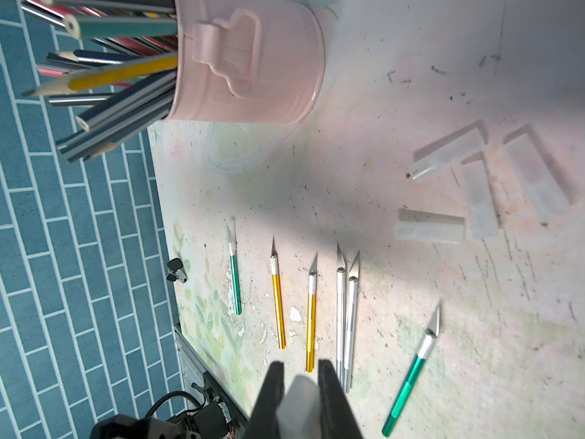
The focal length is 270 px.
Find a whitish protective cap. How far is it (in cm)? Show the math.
Position in the image: (298, 408)
Edge pixels: (276, 412), (320, 411)
Size in pixels = √((320 − 276)² + (412 − 411)²) = 44 px
Real size ≈ 1.2 cm
Depth = focal length × real size / size in pixels = 270 × 1.2 / 44 = 7.4 cm
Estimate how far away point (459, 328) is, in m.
0.18
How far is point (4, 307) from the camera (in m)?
0.51
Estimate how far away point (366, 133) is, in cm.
19.8
